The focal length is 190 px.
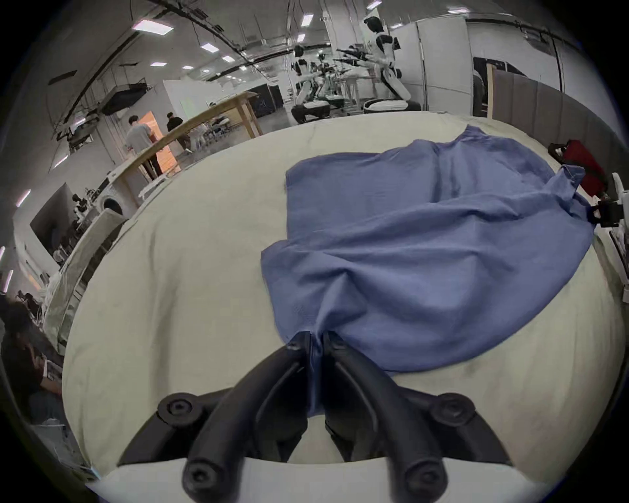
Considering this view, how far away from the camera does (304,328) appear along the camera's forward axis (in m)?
0.125

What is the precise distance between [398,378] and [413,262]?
0.294ft

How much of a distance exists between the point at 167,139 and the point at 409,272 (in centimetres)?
196.6

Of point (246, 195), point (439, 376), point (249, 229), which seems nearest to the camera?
point (439, 376)

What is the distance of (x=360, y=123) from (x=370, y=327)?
0.661 metres

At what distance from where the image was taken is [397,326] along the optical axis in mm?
115

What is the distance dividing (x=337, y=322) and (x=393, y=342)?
42 millimetres

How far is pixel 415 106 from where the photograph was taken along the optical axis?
62.64 inches

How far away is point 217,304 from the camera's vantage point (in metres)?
0.170

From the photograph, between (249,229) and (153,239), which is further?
(153,239)

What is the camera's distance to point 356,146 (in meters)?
0.375

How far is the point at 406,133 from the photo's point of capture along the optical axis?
40.5cm

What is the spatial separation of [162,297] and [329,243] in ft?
0.758

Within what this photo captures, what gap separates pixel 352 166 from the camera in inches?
10.08

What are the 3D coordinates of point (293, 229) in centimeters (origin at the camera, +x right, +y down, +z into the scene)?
(-2.5, -2.6, 21.5)

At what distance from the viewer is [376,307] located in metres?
0.129

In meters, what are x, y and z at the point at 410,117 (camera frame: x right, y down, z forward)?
(0.388, -0.548, 0.560)

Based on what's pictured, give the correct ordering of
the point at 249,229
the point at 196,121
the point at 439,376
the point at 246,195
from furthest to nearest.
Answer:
the point at 196,121 → the point at 246,195 → the point at 249,229 → the point at 439,376

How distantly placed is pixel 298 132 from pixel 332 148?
1.002 ft

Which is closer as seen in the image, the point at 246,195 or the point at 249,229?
the point at 249,229

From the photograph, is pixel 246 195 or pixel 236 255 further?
pixel 246 195

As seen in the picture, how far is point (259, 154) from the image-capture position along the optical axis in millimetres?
500

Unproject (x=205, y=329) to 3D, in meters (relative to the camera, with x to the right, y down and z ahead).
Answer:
(-0.107, 0.076, 0.152)
